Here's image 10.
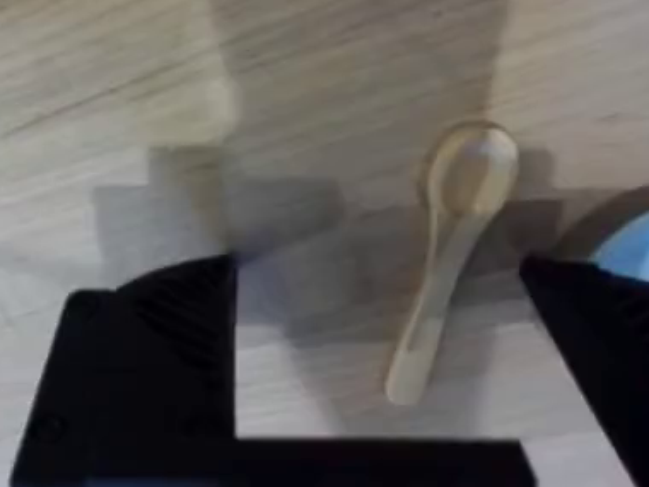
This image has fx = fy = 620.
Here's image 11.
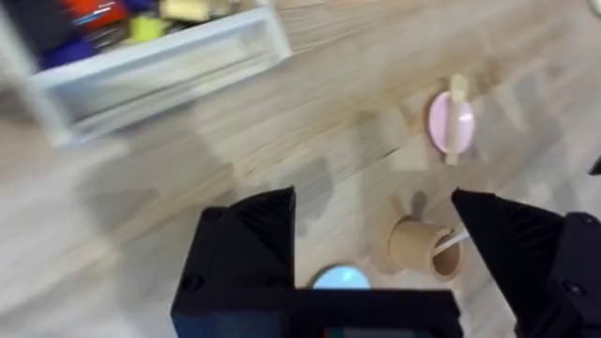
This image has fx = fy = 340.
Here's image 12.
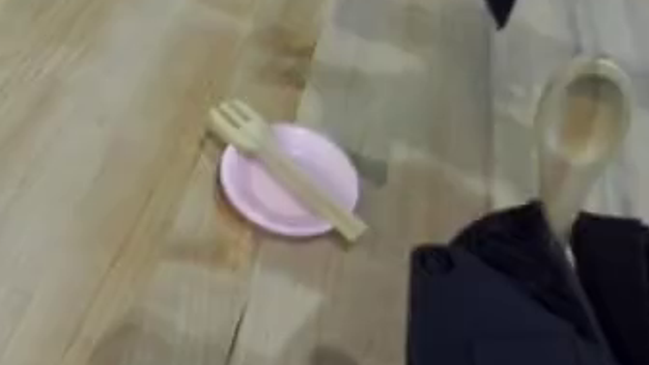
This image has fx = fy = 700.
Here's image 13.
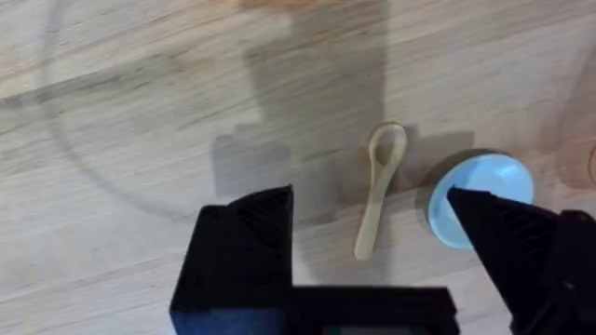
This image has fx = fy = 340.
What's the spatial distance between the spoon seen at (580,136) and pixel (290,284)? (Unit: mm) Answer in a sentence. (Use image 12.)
The segment joining the spoon seen at (580,136) and pixel (290,284) has a length of 208 mm.

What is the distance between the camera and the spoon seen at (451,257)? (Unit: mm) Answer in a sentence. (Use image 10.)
The spoon seen at (451,257) is at a depth of 211 mm.

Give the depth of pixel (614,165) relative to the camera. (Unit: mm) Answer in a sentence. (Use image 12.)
The distance between the camera and pixel (614,165) comes out to 507 mm.

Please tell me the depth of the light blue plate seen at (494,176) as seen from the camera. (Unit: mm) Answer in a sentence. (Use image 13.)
The camera sees the light blue plate seen at (494,176) at a depth of 250 mm.

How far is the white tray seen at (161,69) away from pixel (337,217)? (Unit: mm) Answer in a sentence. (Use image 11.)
As the crow flies, the white tray seen at (161,69) to pixel (337,217) is 219 mm.

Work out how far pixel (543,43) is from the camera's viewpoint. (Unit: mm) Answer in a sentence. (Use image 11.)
The distance between the lens and pixel (543,43) is 549 mm.

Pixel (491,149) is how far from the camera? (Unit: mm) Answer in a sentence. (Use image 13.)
The camera depth at pixel (491,149) is 247 mm.

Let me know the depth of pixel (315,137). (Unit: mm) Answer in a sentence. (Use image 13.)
Pixel (315,137) sits 231 mm from the camera.

